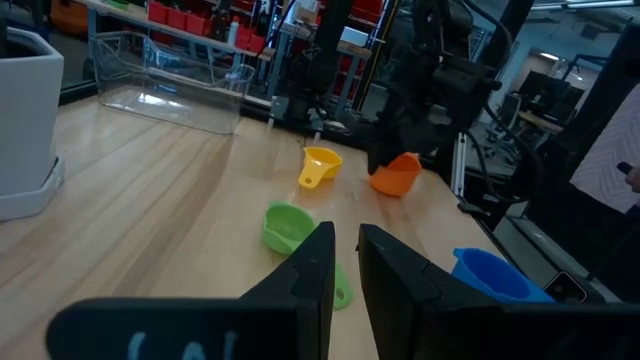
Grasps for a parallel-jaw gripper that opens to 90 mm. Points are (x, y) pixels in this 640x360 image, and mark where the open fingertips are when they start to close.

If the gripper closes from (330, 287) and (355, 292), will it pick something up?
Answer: Yes

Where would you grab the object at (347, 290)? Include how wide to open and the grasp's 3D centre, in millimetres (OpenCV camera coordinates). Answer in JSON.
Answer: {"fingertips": [[327, 284], [358, 290]], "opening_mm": 33, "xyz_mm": [22, 106, 332]}

